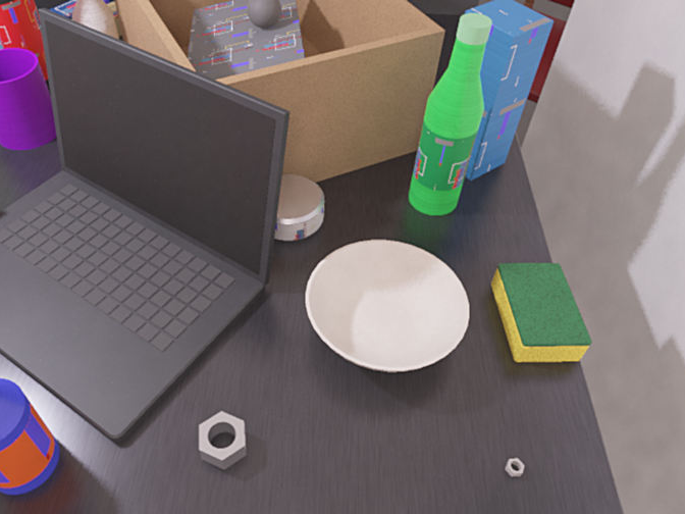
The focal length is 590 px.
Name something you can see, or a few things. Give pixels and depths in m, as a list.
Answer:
- laptop (123, 230): 0.658 m
- can (299, 208): 0.668 m

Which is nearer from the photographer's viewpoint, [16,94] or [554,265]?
[554,265]

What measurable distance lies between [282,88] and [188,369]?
12.17 inches

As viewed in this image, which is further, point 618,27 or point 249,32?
point 618,27

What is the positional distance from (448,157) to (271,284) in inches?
9.43

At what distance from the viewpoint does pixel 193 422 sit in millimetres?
524

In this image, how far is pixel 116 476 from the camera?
48.6 centimetres

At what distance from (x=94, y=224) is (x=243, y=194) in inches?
8.28

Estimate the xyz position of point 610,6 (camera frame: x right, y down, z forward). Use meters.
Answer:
(0.410, -0.385, 0.933)

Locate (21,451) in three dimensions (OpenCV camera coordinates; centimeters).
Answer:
(-24.7, 15.0, 43.6)

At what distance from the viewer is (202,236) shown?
0.636 meters

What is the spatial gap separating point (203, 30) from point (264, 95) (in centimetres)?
29.1

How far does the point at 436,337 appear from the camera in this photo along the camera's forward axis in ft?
1.925

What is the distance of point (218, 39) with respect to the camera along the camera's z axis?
2.647 ft

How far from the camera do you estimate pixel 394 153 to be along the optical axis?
79.0cm

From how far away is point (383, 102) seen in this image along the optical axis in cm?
71.4

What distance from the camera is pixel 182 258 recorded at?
63.5 cm

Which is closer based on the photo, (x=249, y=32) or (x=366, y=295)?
(x=366, y=295)
